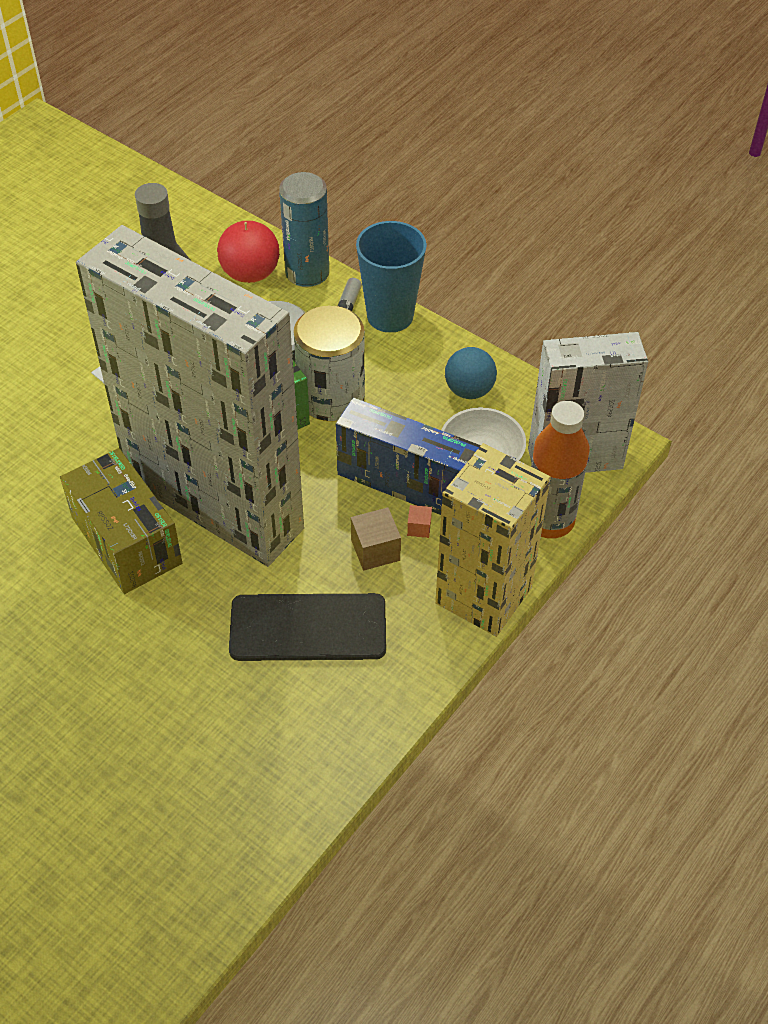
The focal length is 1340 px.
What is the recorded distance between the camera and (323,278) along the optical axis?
1591 millimetres

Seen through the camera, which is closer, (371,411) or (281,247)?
(371,411)

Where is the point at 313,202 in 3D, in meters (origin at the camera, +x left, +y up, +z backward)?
(0.078, 0.344, -1.492)

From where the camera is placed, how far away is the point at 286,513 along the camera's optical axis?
1326mm

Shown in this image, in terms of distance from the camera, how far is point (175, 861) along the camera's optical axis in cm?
116.4

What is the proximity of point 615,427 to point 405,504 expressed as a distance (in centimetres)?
23.0

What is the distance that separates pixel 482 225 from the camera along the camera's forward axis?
2.994 meters

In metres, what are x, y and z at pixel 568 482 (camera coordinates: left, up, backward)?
(-0.179, 0.029, -1.303)

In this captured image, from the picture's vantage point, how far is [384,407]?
1.482m

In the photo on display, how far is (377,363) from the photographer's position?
1.522 m

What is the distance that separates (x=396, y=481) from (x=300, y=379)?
148mm

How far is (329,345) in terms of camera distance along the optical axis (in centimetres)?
138.6

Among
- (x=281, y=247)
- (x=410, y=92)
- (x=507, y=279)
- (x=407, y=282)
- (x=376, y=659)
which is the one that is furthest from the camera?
(x=410, y=92)

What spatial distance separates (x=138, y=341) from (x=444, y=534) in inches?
12.82

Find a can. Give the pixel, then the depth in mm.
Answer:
(331, 359), 1386 mm

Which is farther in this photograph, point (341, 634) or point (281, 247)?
point (281, 247)

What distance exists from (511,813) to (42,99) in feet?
4.196

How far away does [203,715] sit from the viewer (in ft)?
4.102
